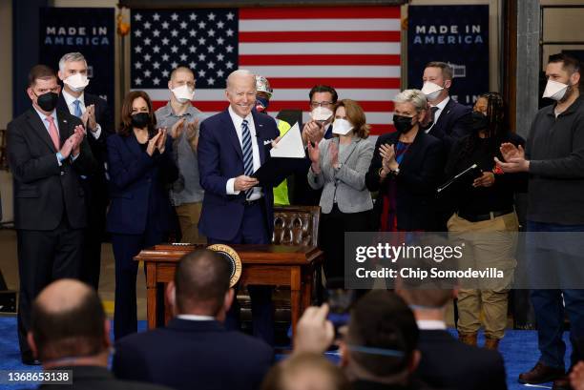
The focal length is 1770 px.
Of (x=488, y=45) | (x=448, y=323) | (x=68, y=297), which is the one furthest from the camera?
(x=488, y=45)

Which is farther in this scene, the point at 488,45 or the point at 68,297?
the point at 488,45

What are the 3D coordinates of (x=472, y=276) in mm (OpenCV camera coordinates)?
(1131, 507, 11095)

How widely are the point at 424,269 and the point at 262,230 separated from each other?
4024 mm

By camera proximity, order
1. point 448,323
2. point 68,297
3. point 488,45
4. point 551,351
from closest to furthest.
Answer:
1. point 68,297
2. point 551,351
3. point 448,323
4. point 488,45

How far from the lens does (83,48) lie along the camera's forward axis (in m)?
21.7

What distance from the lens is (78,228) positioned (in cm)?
1139

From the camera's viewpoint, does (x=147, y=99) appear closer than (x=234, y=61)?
Yes

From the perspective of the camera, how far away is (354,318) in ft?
16.2

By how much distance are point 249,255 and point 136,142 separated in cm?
192

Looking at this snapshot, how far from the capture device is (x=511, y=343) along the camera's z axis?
40.3ft

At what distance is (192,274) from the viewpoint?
5.81 metres

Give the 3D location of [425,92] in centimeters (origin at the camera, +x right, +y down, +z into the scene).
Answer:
(93, -72, 1241)

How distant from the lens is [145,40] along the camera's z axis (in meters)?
21.9

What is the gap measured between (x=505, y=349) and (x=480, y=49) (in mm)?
9325

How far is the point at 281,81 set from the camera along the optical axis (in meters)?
21.7

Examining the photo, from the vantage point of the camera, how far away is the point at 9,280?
17.5 meters

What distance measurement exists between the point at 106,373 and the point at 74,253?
675cm

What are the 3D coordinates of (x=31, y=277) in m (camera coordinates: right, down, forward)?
(-1.65, 0.52, 11.25)

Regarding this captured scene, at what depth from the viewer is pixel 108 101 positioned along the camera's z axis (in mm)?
21729

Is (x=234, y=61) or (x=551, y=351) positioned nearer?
(x=551, y=351)

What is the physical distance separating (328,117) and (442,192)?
76.9 inches

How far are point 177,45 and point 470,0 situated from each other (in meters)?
3.64
